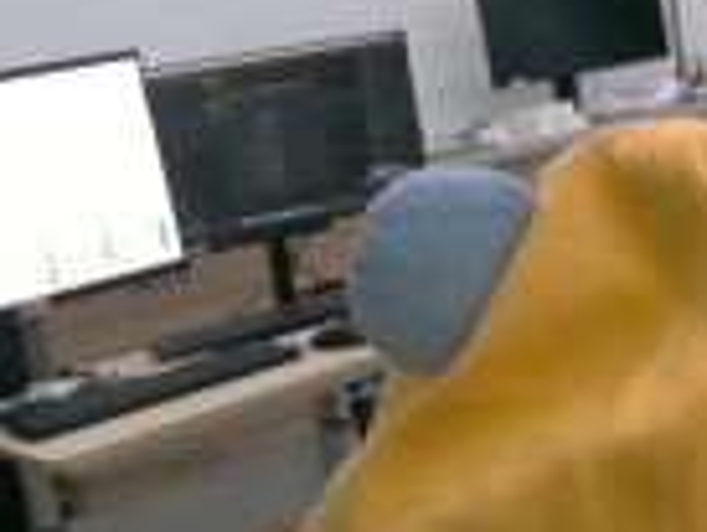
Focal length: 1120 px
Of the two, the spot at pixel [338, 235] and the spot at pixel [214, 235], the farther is the spot at pixel [338, 235].
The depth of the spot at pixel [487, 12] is 3.32 meters.
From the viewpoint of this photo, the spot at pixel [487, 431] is 0.21 meters away.
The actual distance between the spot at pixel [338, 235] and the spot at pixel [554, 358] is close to 2.50 meters.
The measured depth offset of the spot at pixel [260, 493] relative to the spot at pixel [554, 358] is 1.71 meters.
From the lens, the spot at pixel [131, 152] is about 1.77 meters away.
